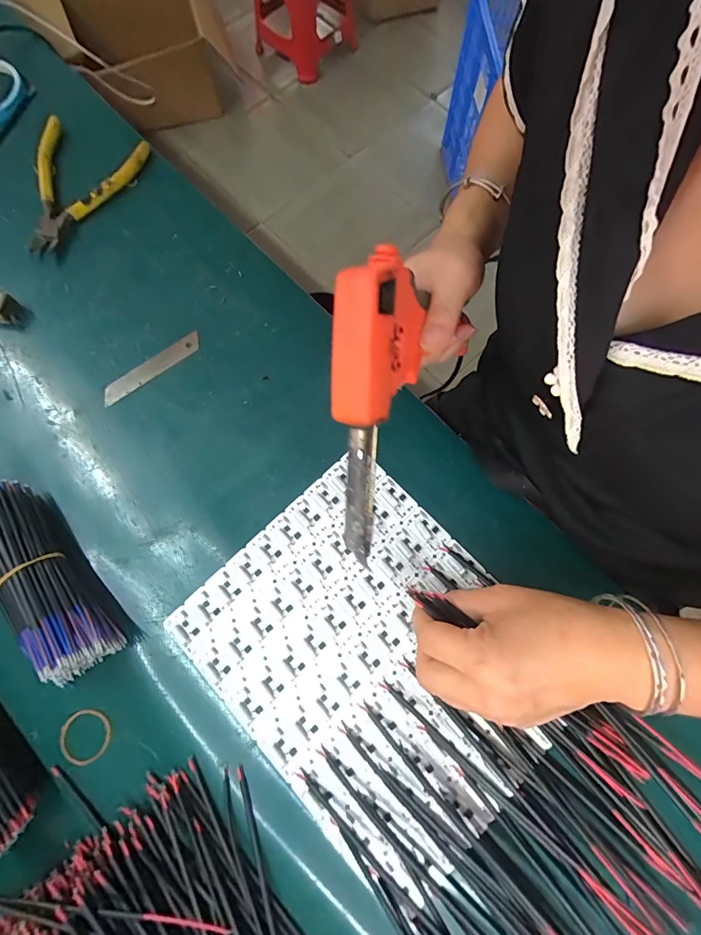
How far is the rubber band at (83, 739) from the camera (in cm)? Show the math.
Endpoints: (85, 708), (85, 767)
Actual size: about 4.0 cm
Size in the image = 767 - 708 = 59 px
Focal length: about 410 px
Distance from the camera = focal length * actual size / size in the image = 410 * 4.0 / 59 = 27.8 cm
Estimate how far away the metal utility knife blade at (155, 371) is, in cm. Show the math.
Endpoints: (104, 399), (199, 339)
Actual size: about 9.6 cm
Size in the image = sqrt((199 - 104)^2 + (399 - 339)^2) = 112 px
Distance from the camera = focal length * actual size / size in the image = 410 * 9.6 / 112 = 35.1 cm
